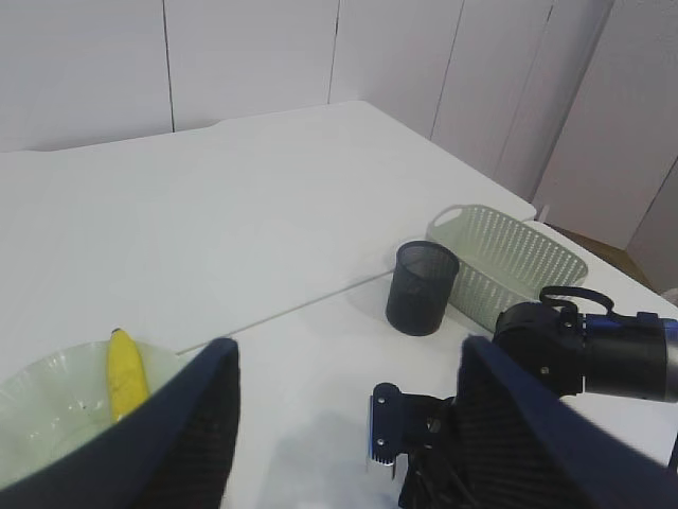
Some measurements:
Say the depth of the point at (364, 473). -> The point at (364, 473) sits about 54.9 cm away.
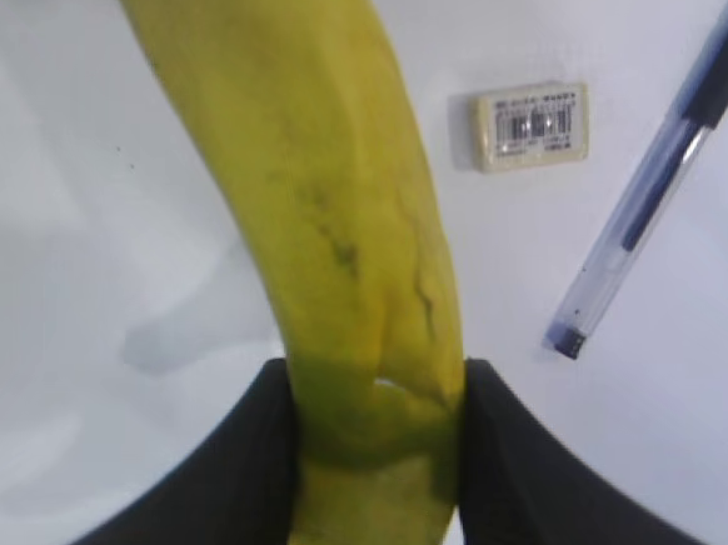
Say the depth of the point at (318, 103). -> The point at (318, 103) sits about 8.0 cm away.
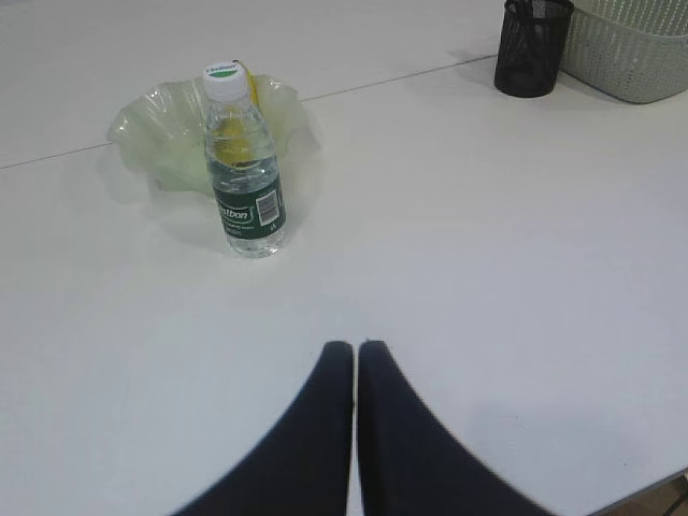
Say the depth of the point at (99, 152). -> The point at (99, 152) sits about 64.7 cm away.
